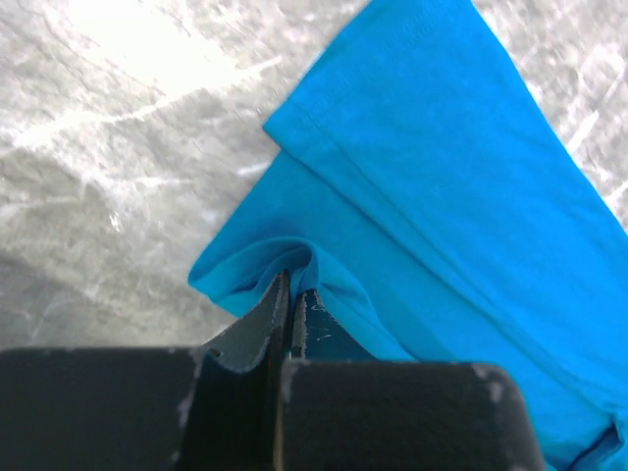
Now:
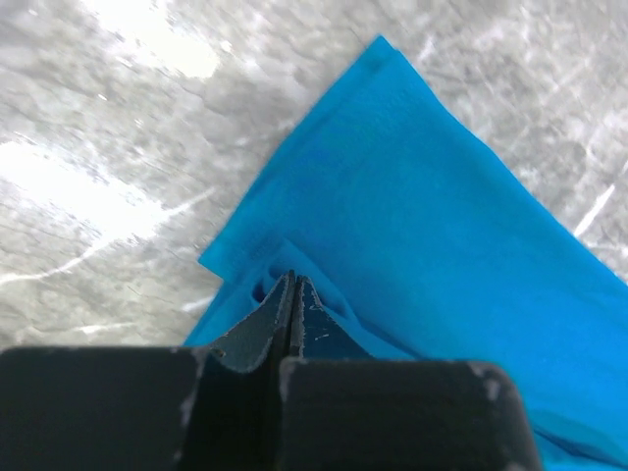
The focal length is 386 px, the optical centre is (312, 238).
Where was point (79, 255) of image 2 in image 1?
[154, 103]
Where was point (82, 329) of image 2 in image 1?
[144, 180]
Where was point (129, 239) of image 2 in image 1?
[200, 95]
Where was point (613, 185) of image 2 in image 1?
[597, 112]
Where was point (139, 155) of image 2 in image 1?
[221, 14]
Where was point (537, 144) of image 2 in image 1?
[542, 64]
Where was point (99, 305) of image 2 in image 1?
[163, 158]
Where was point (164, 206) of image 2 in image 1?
[236, 67]
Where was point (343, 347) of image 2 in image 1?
on the gripper
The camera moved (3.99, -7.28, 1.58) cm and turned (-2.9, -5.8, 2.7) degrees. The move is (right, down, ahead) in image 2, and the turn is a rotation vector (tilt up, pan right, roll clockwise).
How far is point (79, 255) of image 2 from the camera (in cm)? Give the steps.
Same point in image 1: (154, 103)
Lens distortion: small
With the camera's turn undone = (154, 103) rotated by (2.9, 5.8, -2.7) degrees = (189, 93)
Shift in y = 93 − 255 = -162 px
Pixels from centre = 93 − 238 = -145 px
Depth = (focal length × move down − pixels from centre × move ahead) ÷ shift = (386 × (-7.28) − (-145) × 1.58) ÷ (-162) = (-2810.08 − (-229.1)) ÷ (-162) = -2580.98 ÷ (-162) = 15.9 cm
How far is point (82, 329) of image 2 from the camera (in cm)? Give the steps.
Same point in image 1: (144, 180)
Lens distortion: small
With the camera's turn undone = (144, 180) rotated by (2.9, 5.8, -2.7) degrees = (185, 169)
Shift in y = 169 − 329 = -160 px
Pixels from centre = 169 − 238 = -69 px
Depth = (focal length × move down − pixels from centre × move ahead) ÷ shift = (386 × (-7.28) − (-69) × 1.58) ÷ (-160) = (-2810.08 − (-109.02)) ÷ (-160) = -2701.06 ÷ (-160) = 16.9 cm
